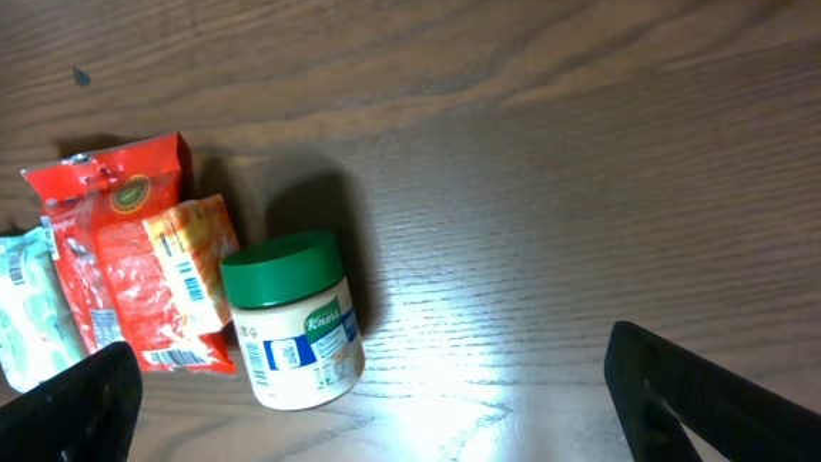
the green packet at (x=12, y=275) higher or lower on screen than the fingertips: higher
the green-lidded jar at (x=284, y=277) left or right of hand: left
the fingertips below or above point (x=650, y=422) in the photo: above
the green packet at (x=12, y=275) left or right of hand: left
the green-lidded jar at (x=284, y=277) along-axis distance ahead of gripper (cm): 12.3
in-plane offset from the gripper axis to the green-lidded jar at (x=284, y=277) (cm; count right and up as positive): (-3.9, -5.9)
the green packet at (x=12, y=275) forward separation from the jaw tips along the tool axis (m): 0.210
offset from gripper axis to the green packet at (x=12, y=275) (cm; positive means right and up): (-25.8, -11.7)
